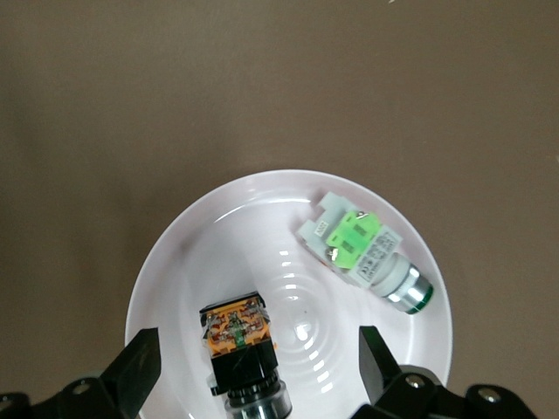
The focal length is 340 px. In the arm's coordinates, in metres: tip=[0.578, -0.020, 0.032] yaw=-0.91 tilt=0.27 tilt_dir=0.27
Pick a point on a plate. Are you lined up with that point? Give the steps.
Plate: pixel (231, 246)
Spot straight below the gripper: (258, 327)
Error right in the picture ≈ -0.014 m
Error up in the picture ≈ 0.044 m
Picture right, in the arm's axes = (cos(yaw), sin(yaw)) = (cos(-0.91), sin(-0.91)) = (0.614, -0.790)
Picture up, in the arm's axes = (-sin(yaw), cos(yaw)) = (0.790, 0.614)
Move = error right × picture right + error up × picture up = -0.014 × (0.614, -0.790) + 0.044 × (0.790, 0.614) = (0.026, 0.038) m
New position = tip + move = (0.578, -0.020) + (0.026, 0.038) = (0.604, 0.018) m
Distance to move = √(0.026² + 0.038²) = 0.046 m
Lined up (within 0.02 m)? 0.046 ≥ 0.02, so no
